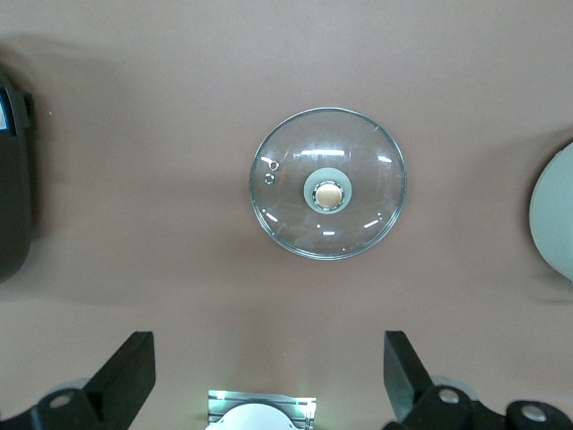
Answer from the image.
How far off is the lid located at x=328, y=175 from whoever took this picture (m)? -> around 0.583 meters
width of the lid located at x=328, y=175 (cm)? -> around 23.6 centimeters
